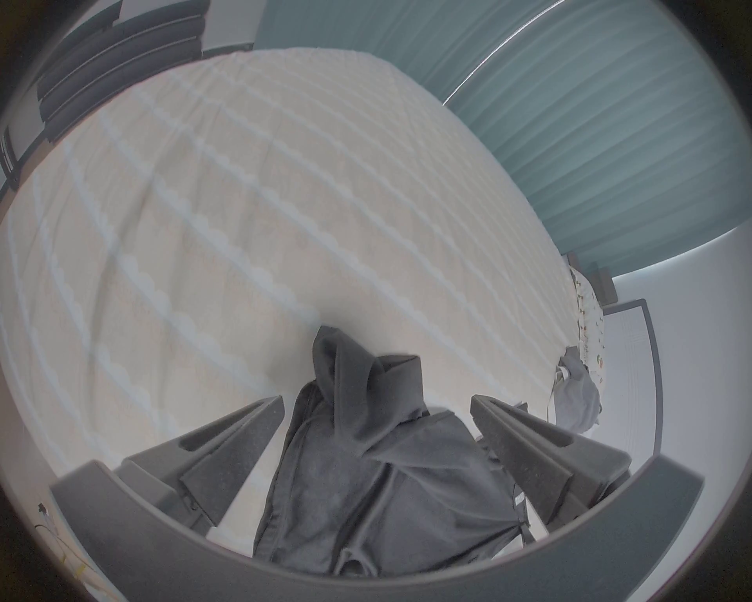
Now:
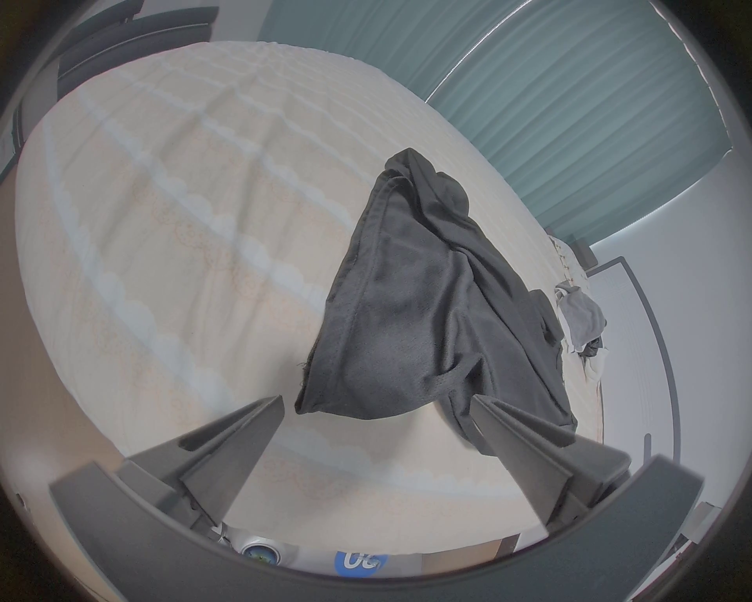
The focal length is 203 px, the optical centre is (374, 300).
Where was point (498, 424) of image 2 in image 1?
on the gripper
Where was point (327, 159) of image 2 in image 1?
[231, 397]
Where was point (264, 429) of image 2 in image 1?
on the gripper
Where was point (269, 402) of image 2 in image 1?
on the gripper
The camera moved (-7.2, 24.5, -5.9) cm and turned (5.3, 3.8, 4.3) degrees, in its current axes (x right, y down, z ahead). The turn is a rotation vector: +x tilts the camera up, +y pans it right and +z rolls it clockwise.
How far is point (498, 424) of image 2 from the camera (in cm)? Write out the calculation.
Match in image 1: it moves with the camera, so can't triangulate
Depth by eye ≈ 6.6 cm
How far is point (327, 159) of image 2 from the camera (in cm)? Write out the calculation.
Match in image 1: (231, 397)
Lens distortion: too large to triangulate
Depth by eye ≈ 17.9 cm
